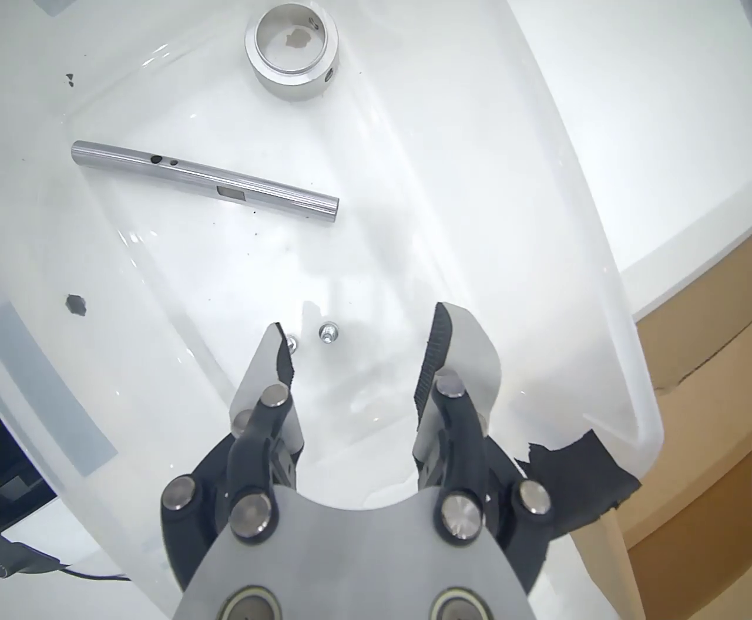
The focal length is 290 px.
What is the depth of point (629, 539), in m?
0.23
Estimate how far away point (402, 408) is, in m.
0.19
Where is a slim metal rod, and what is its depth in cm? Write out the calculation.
Pixel: (206, 181)
Edge pixels: (71, 148), (337, 211)
Size in the image = sqrt((337 - 71)^2 + (211 - 148)^2) = 273 px
True size ≈ 15.6 cm
Distance = focal length * true size / size in the image = 290 * 15.6 / 273 = 16.6 cm
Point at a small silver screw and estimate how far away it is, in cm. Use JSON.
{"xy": [326, 334], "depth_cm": 18.2}
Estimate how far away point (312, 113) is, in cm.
16.7
